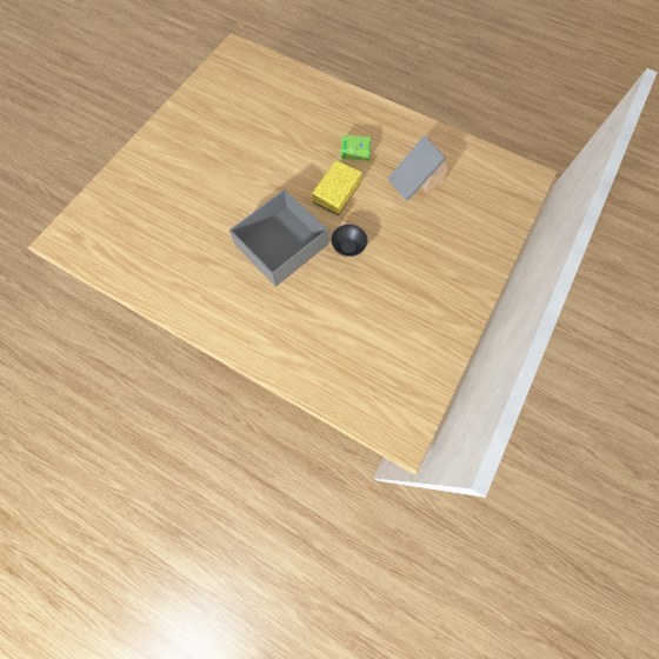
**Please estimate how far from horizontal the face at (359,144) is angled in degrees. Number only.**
0

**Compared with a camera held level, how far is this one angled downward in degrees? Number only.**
70

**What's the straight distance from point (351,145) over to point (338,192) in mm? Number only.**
152

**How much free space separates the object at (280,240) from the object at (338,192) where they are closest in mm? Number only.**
52

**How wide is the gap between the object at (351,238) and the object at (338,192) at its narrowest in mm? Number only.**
48

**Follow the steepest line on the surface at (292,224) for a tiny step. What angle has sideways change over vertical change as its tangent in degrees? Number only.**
89

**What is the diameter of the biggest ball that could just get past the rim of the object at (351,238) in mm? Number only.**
80

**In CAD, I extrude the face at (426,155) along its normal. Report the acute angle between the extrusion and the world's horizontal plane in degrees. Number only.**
44

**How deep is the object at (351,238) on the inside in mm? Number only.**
29

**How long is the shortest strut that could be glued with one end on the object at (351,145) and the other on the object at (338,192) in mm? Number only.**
40

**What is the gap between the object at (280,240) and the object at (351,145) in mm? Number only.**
195

